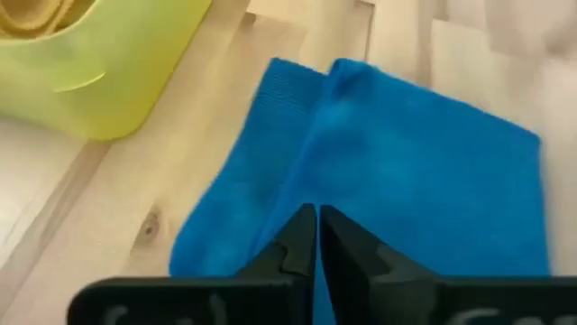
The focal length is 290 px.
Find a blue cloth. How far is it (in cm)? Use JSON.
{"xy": [357, 143], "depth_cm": 14.4}
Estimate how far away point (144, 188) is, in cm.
13.4
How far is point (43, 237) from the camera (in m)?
0.119
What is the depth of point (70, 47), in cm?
9.4
